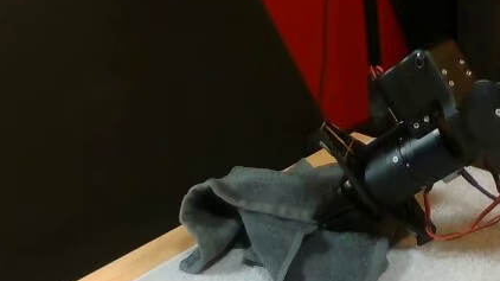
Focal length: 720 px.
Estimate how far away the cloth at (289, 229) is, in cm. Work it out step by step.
Physical span ≈ 21.2 cm
Edges: (180, 215), (389, 242)
Span in pixels = √((389 - 180)² + (242 - 215)²) = 211 px
Depth = focal length · physical span / span in pixels = 720 · 21.2 / 211 = 72.3 cm
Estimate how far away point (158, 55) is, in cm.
128.7
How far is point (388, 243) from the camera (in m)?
0.736
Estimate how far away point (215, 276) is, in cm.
72.9
